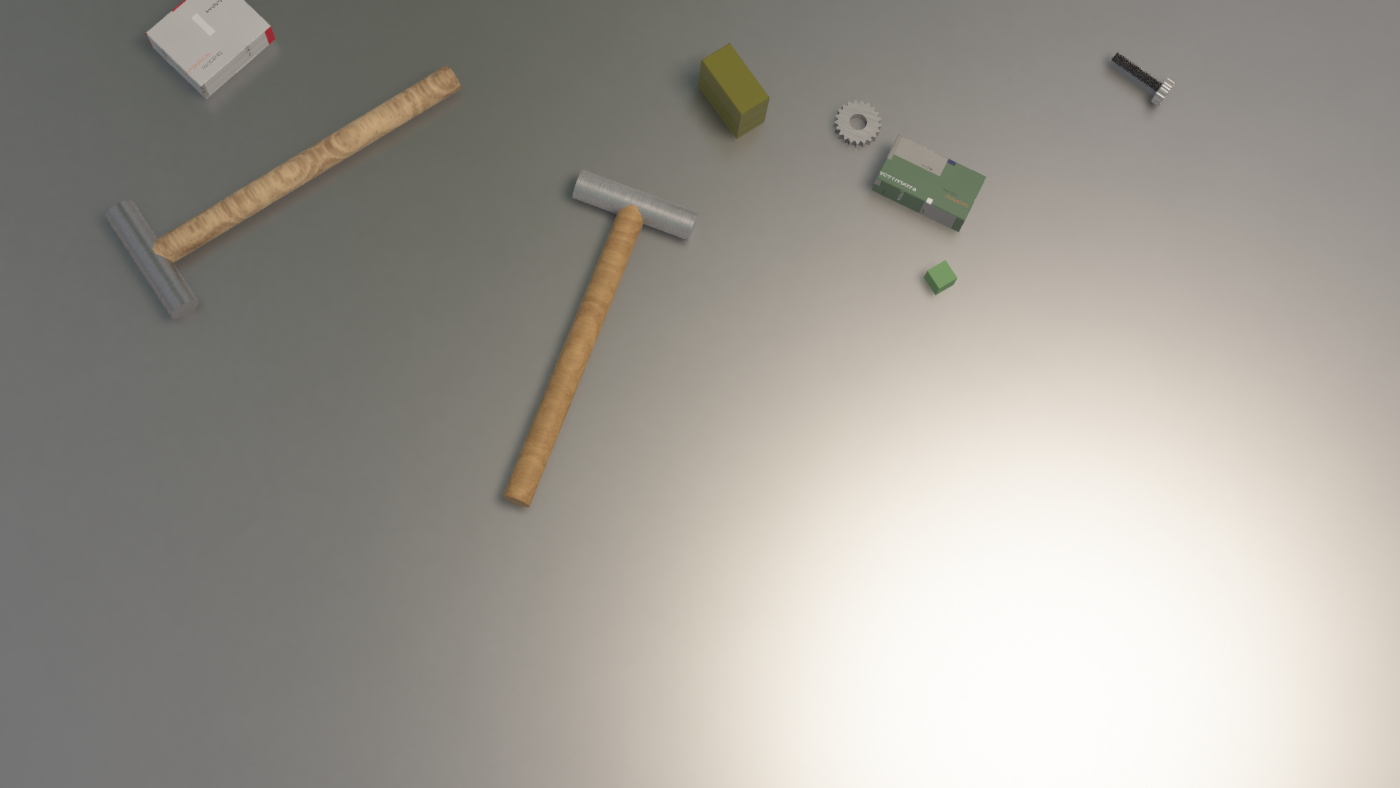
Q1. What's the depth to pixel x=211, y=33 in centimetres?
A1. 178 centimetres

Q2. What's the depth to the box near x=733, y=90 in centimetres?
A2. 177 centimetres

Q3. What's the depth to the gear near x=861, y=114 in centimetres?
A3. 182 centimetres

